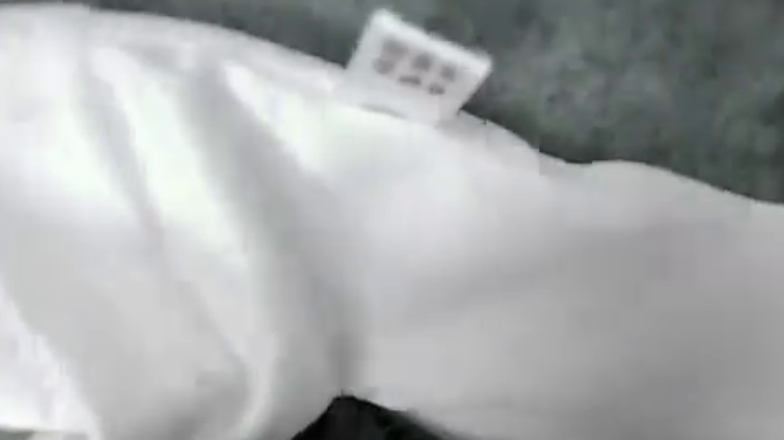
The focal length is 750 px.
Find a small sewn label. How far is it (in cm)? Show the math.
Pixel: (409, 71)
Endpoints: (355, 49), (469, 99)
Apparent size = √((469 - 355)² + (99 - 49)²) = 124 px
True size ≈ 1.7 cm
Distance = focal length × true size / apparent size = 750 × 1.7 / 124 = 10.3 cm
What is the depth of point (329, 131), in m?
0.11
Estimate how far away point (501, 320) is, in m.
0.12
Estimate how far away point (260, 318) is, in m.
0.11
